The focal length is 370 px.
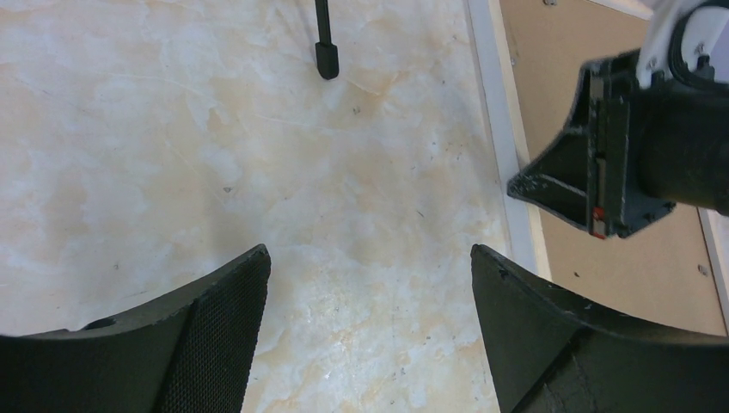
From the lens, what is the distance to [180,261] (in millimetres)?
189

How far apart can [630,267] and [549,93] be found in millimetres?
191

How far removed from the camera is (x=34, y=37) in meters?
0.17

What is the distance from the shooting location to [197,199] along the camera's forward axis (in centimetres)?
19.7

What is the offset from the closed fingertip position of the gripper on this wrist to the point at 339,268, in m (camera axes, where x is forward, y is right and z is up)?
(0.080, -0.019, -0.018)

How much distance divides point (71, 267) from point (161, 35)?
0.13 metres

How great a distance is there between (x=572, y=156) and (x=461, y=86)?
0.11m

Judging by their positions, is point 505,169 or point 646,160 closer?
point 646,160

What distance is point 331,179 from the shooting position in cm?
23.6

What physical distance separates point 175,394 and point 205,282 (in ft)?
0.10

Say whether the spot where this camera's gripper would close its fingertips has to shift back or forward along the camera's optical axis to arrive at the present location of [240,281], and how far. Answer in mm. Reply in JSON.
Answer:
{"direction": "back", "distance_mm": 37}

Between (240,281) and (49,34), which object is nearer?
(240,281)

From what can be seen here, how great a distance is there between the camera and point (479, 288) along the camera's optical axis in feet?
0.45

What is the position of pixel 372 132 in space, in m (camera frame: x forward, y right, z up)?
(0.256, 0.001, 0.051)

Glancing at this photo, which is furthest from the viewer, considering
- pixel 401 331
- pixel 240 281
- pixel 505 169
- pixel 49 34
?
pixel 505 169

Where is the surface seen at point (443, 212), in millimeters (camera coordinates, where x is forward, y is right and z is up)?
(275, 53, -5)

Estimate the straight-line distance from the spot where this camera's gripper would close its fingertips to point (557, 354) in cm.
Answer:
8.0

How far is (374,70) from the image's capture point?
266 millimetres

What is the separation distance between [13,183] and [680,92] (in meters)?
0.31

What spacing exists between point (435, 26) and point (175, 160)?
0.23m

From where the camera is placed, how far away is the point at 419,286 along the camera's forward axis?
0.25 m

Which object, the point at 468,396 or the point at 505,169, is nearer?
the point at 468,396

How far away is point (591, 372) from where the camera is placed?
0.228ft

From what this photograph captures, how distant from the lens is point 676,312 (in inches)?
15.72

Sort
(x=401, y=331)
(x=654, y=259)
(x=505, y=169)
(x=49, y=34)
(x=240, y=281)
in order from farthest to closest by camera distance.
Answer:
(x=654, y=259) > (x=505, y=169) > (x=401, y=331) > (x=49, y=34) > (x=240, y=281)

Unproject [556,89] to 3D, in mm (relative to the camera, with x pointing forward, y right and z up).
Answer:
(365, 184, 115)

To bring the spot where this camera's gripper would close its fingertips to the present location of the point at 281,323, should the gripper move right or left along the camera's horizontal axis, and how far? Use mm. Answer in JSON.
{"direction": "left", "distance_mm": 50}
